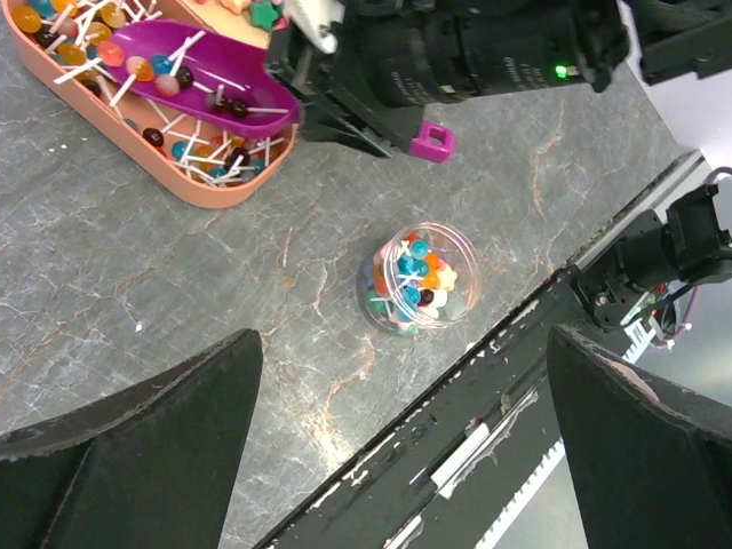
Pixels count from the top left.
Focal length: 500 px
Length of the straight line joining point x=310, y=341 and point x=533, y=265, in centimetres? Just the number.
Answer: 25.2
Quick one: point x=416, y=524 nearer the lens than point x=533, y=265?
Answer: Yes.
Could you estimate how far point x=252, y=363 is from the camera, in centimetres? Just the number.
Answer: 14.3
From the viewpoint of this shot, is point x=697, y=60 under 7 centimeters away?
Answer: No.
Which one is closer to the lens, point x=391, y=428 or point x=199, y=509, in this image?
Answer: point x=199, y=509
